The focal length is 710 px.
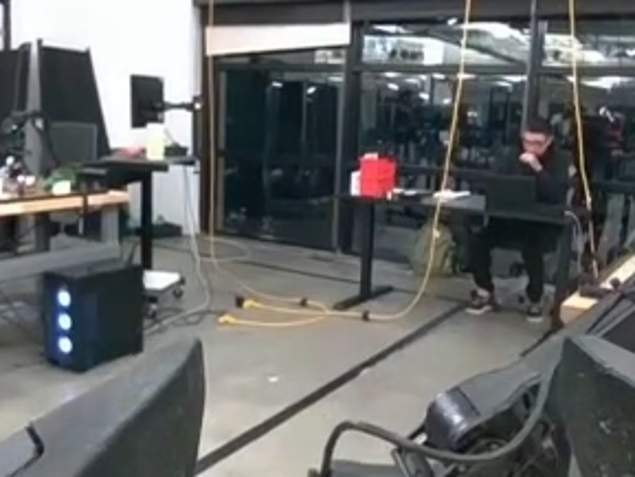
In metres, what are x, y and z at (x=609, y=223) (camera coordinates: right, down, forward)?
(1.813, -0.095, 4.375)

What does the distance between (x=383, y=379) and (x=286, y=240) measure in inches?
99.80

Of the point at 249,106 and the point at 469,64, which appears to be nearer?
the point at 469,64

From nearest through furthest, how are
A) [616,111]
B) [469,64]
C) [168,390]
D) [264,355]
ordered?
[168,390]
[264,355]
[616,111]
[469,64]

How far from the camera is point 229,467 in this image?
2.79m

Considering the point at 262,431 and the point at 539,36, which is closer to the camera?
the point at 262,431

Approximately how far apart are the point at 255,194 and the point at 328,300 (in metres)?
1.41

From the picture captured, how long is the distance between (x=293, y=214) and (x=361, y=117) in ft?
3.37

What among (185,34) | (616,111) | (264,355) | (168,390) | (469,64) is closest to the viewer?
(168,390)

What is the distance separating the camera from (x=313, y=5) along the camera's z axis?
566.9 cm

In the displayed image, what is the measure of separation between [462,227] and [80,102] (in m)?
2.72

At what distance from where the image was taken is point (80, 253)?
12.245ft

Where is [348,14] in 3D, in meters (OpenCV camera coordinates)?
(0.239, -1.730, 5.518)

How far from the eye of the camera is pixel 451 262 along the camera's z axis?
561.1 centimetres

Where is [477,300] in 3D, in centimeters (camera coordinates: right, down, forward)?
(115.0, 44.2, 508.1)

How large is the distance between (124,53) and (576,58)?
3.35 metres

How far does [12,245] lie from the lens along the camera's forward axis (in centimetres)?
364.2

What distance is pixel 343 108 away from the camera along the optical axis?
5651 mm

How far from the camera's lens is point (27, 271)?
352.2 cm

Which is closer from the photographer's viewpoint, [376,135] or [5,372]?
[5,372]

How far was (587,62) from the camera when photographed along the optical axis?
4.78m

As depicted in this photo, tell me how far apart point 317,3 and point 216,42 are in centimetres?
101.6

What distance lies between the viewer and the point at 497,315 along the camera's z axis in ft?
16.15
